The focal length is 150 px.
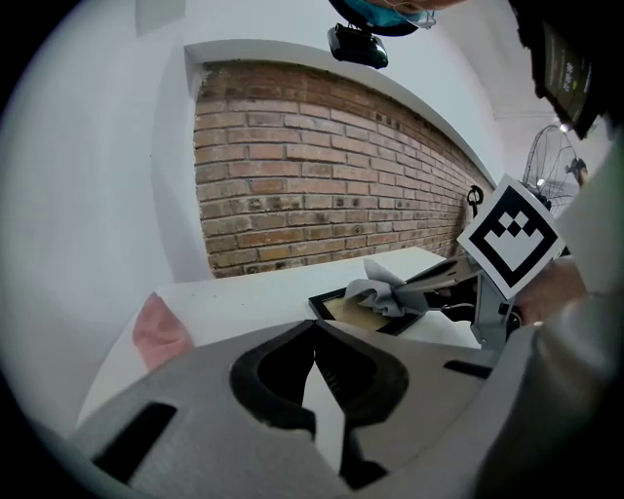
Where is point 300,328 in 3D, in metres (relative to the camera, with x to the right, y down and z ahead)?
(-0.008, 0.052, 0.089)

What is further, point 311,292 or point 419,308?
point 311,292

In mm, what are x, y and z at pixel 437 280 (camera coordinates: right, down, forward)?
(136, 34, 132)

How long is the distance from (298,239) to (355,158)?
16.00 inches

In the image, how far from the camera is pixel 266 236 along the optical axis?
0.506m

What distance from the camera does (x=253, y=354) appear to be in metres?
0.058

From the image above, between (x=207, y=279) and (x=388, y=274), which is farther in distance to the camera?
(x=207, y=279)

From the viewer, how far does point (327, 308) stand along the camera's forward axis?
20.7cm

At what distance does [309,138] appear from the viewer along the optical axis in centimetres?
45.3

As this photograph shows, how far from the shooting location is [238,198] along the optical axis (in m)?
0.433

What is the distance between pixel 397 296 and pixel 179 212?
511mm

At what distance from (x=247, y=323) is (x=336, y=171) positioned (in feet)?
1.845

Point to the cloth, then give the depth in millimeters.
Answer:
[383,291], 185 millimeters

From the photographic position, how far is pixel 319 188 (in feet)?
1.715

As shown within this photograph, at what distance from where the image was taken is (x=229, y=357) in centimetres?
5.5

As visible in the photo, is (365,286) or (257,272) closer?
(365,286)

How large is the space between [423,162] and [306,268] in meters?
0.946

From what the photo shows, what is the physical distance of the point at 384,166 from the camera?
59.4cm
